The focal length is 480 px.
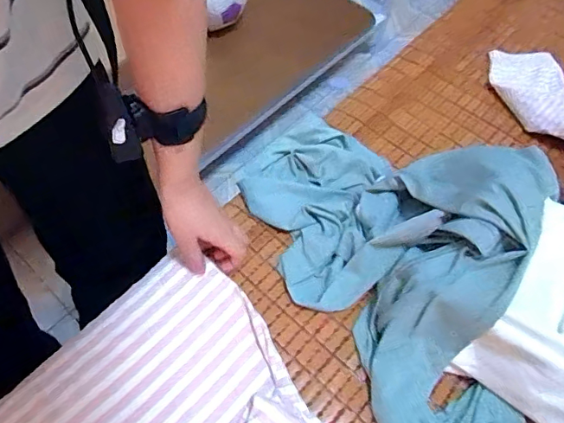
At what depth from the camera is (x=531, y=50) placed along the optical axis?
83.6cm

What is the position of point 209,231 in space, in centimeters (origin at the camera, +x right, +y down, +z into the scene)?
(-7.9, 2.2, 51.2)

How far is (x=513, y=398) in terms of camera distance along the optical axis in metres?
0.491

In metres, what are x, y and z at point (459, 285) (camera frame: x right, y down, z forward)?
(0.166, 0.071, 0.479)

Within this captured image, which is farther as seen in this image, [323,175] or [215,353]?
[323,175]

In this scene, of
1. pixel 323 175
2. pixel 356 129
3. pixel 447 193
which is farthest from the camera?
pixel 356 129

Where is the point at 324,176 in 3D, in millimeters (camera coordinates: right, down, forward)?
(52, -44, 627)

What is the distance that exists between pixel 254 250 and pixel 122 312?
0.171m

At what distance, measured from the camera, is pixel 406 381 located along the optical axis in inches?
19.83

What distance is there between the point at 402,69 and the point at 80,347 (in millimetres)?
617

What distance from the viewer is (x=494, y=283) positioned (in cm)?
47.2

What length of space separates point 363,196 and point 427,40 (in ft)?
1.252

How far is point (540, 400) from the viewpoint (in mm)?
469

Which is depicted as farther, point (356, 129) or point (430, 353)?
point (356, 129)

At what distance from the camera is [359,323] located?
1.799ft

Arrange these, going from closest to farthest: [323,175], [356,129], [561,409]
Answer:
1. [561,409]
2. [323,175]
3. [356,129]

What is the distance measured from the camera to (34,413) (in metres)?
0.472

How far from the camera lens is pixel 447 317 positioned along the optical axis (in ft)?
1.582

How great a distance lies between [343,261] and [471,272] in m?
0.139

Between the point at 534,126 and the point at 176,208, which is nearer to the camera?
the point at 176,208

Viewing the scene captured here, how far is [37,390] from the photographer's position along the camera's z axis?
48.5 centimetres

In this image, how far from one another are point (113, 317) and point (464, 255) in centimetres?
37.6

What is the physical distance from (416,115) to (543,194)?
0.867ft
